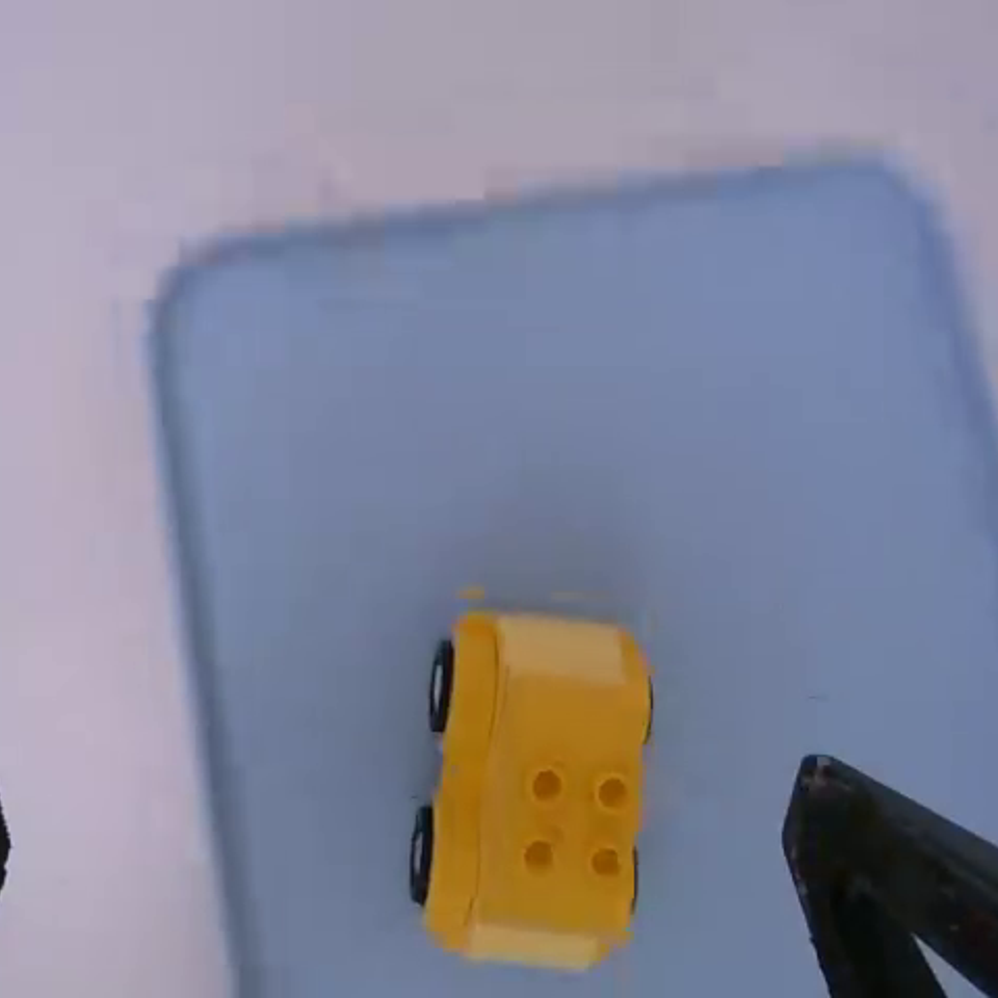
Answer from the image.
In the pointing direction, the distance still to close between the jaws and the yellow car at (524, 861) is 0.061 metres.
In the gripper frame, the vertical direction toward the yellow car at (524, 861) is down.
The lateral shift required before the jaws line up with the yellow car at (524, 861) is 0.030 metres right.
